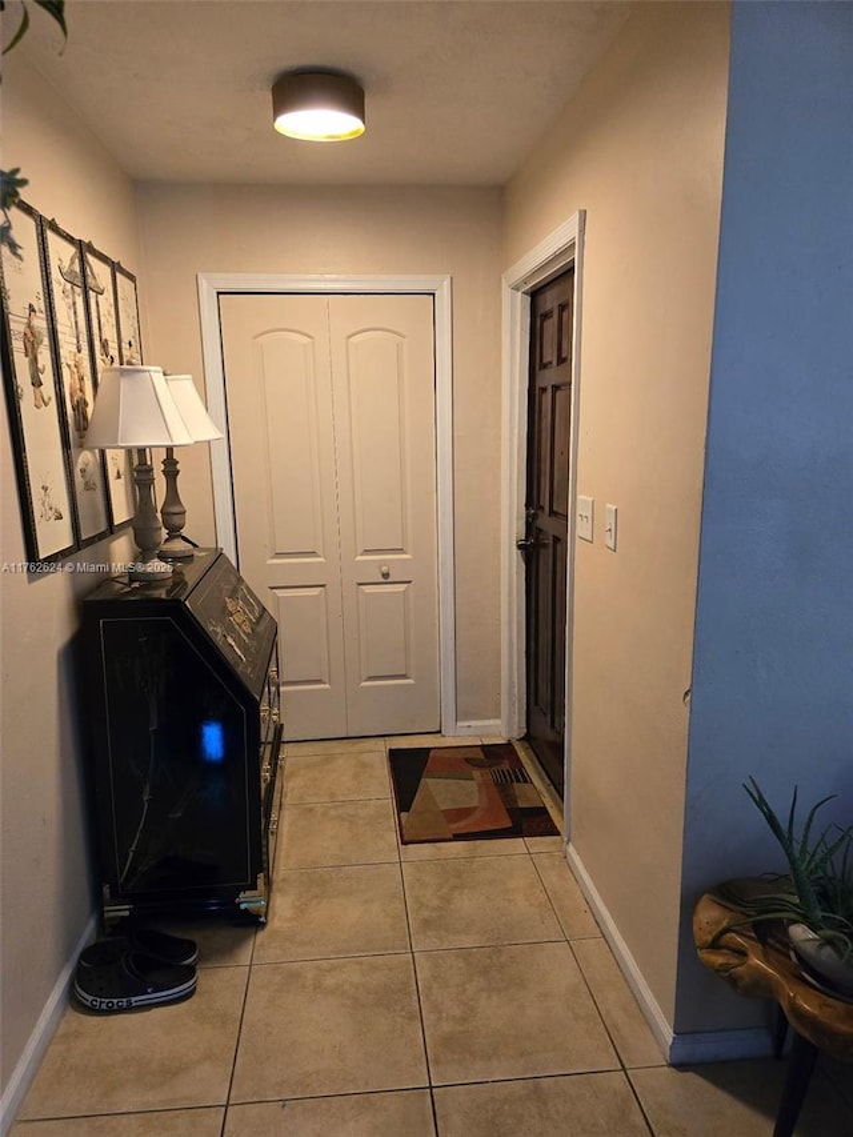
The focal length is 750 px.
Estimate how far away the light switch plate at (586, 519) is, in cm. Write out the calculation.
Opposite edges: (585, 496), (585, 541)
Physical size across the line of sight ~ 13.1 cm
Apparent size = 541 - 496 = 45 px
Distance from the camera = focal length * physical size / apparent size = 750 * 13.1 / 45 = 218.3 cm
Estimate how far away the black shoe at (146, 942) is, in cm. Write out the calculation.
Opposite edges: (81, 952), (199, 953)
Physical size across the line of sight ~ 32.3 cm
Apparent size = sqrt((199 - 81)**2 + (953 - 952)**2) = 118 px
Distance from the camera = focal length * physical size / apparent size = 750 * 32.3 / 118 = 205.3 cm
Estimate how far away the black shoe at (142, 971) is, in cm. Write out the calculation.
Opposite edges: (72, 975), (197, 975)
Physical size across the line of sight ~ 32.4 cm
Apparent size = 197 - 72 = 125 px
Distance from the camera = focal length * physical size / apparent size = 750 * 32.4 / 125 = 194.4 cm
